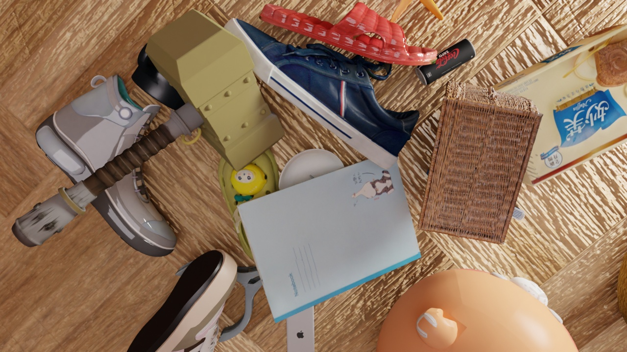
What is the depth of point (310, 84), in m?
0.545
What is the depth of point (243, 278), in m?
0.705
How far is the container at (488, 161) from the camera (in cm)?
60.1
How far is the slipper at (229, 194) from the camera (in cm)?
66.3
